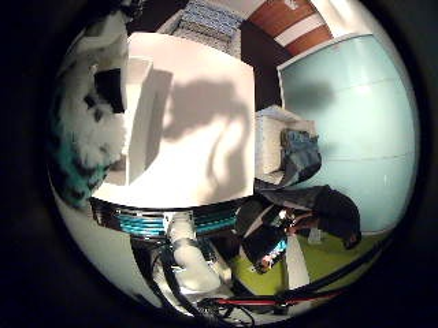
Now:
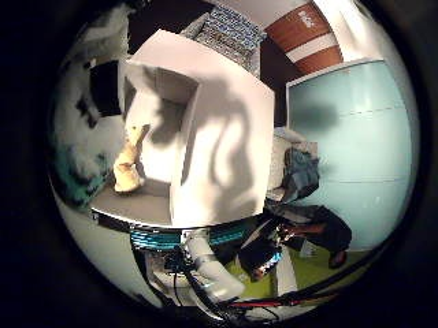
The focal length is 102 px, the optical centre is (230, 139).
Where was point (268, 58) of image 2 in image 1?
[256, 43]
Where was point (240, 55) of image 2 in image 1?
[220, 42]
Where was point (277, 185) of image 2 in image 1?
[275, 168]
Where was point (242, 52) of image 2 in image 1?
[223, 39]
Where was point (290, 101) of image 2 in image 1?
[283, 83]
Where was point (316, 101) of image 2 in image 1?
[310, 80]
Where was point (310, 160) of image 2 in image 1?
[308, 139]
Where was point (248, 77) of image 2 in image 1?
[220, 55]
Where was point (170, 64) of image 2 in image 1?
[142, 58]
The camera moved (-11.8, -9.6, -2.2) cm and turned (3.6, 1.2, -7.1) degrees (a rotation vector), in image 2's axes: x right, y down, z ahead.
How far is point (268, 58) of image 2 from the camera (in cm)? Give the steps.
Same point in image 1: (256, 43)
Lens distortion: too large to triangulate
Depth ≈ 229.8 cm
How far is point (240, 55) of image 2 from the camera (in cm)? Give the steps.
Same point in image 1: (220, 42)
Lens distortion: too large to triangulate
Depth ≈ 102.8 cm
